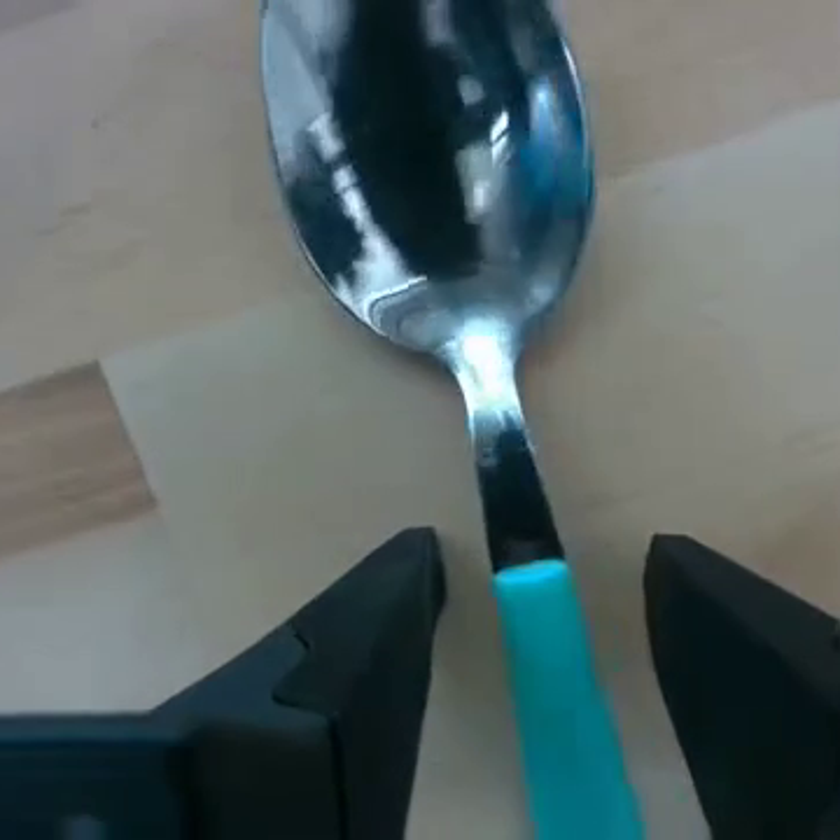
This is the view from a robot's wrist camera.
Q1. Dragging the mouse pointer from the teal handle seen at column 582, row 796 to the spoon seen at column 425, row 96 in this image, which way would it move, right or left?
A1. Left.

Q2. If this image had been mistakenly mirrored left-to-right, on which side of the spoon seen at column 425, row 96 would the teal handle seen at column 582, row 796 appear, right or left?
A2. Left.

